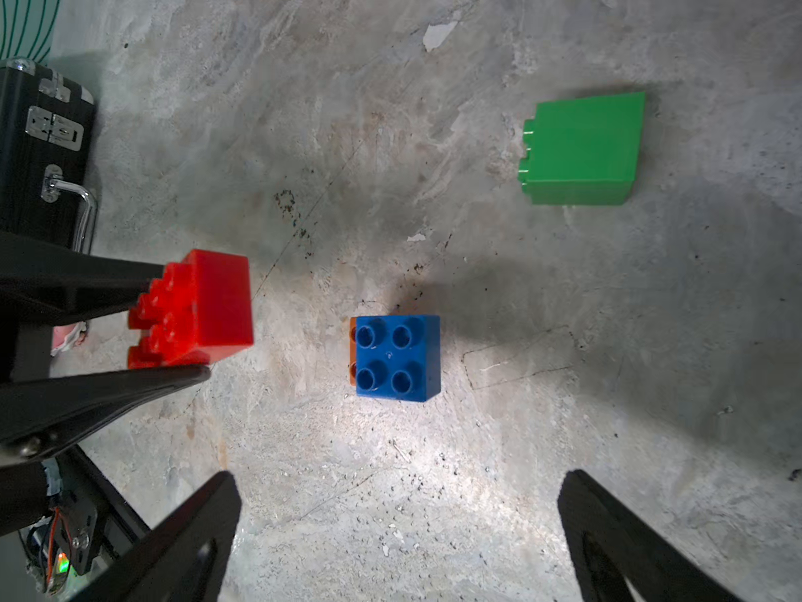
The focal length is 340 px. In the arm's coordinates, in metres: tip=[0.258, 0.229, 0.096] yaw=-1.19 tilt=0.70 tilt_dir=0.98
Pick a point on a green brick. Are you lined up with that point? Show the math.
Green brick: pixel (581, 139)
Where the gripper would land, going straight down: (469, 418)
Gap right in the image ≈ 0.054 m
Gap up in the image ≈ 0.115 m
Image right, in the arm's axes = (cos(yaw), sin(yaw)) = (cos(-1.19), sin(-1.19)) = (0.372, -0.928)
Image up, in the arm's axes = (-sin(yaw), cos(yaw)) = (0.928, 0.372)
Move = gap right * image right + gap up * image up = 0.054 * (0.372, -0.928) + 0.115 * (0.928, 0.372) = (0.127, -0.007) m
New position = tip + move = (0.258, 0.229) + (0.127, -0.007) = (0.385, 0.222) m
Length of the move = sqrt(0.127^2 + (-0.007)^2) = 0.127 m
Lined up (within 0.02 m)? 0.127 >= 0.02, so no
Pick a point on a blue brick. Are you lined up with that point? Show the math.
Blue brick: pixel (397, 341)
Where the gripper would land, going straight down: (469, 418)
Gap right in the image ≈ -0.016 m
Gap up in the image ≈ 0.039 m
Image right, in the arm's axes = (cos(yaw), sin(yaw)) = (cos(-1.19), sin(-1.19)) = (0.372, -0.928)
Image up, in the arm's axes = (-sin(yaw), cos(yaw)) = (0.928, 0.372)
Move = gap right * image right + gap up * image up = -0.016 * (0.372, -0.928) + 0.039 * (0.928, 0.372) = (0.030, 0.029) m
New position = tip + move = (0.258, 0.229) + (0.030, 0.029) = (0.288, 0.258) m
Length of the move = sqrt(0.030^2 + 0.029^2) = 0.042 m
Lined up (within 0.02 m)? 0.042 >= 0.02, so no
